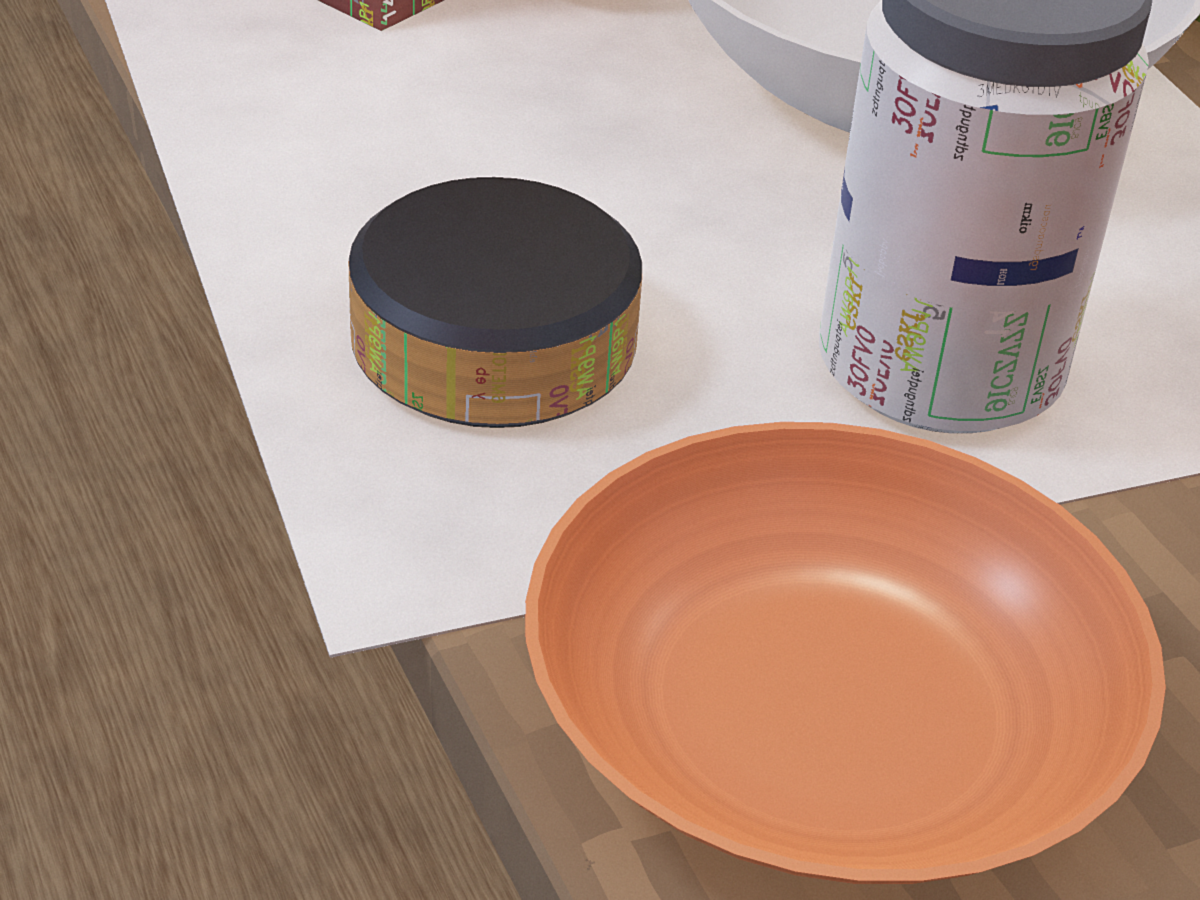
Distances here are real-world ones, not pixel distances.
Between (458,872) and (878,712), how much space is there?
0.86m

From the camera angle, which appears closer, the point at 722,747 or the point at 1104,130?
the point at 722,747

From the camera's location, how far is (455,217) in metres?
0.59

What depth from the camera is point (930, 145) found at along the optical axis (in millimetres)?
523

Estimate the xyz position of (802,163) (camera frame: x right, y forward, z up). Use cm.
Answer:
(6.9, 69.2, 9.8)

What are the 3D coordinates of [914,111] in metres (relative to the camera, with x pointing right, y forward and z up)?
(0.081, 0.522, 0.087)

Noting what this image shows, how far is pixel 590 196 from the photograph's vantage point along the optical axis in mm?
670

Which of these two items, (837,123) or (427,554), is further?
(837,123)

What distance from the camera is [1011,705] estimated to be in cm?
49.6

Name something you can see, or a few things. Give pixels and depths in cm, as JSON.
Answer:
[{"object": "bowl", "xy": [844, 652], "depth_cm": 50.9}]

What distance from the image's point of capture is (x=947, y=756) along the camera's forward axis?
1.588 feet

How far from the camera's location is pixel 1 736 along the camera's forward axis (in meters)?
1.38

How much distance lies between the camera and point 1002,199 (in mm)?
526

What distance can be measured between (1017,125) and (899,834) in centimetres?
18.1

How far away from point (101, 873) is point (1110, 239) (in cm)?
87.0

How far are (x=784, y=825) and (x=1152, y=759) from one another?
0.321 feet

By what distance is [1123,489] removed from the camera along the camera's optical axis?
57.0cm

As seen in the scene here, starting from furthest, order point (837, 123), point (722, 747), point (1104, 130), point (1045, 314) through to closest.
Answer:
point (837, 123)
point (1045, 314)
point (1104, 130)
point (722, 747)
